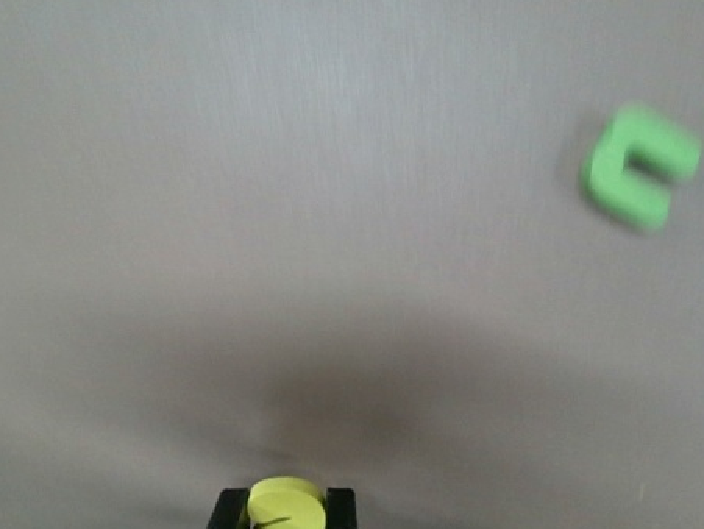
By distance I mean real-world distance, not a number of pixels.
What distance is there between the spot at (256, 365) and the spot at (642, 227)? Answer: 111mm
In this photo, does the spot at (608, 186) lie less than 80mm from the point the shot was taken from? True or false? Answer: false
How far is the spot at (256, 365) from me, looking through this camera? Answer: 167mm
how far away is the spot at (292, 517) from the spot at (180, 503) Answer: 44mm
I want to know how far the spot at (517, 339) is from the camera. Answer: 167mm
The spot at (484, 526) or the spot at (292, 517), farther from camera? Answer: the spot at (484, 526)
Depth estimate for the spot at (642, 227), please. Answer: 165mm
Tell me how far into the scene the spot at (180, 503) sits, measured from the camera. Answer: 169mm
